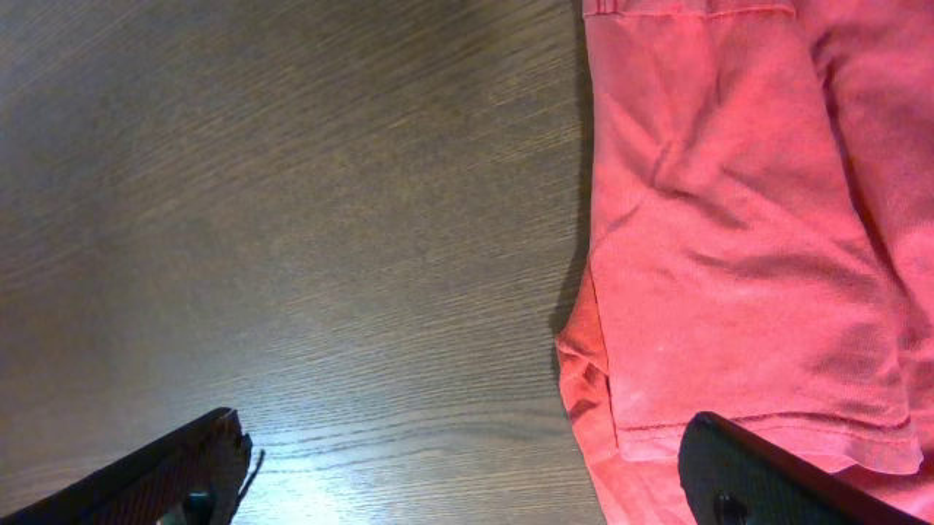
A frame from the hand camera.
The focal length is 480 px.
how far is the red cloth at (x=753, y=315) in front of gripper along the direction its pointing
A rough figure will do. 9 centimetres.
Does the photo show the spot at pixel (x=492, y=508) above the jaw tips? No.
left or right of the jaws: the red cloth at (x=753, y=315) Right.
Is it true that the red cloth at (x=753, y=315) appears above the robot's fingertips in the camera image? Yes.
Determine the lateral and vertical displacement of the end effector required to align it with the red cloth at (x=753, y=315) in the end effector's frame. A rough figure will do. 12 centimetres right, 3 centimetres down.
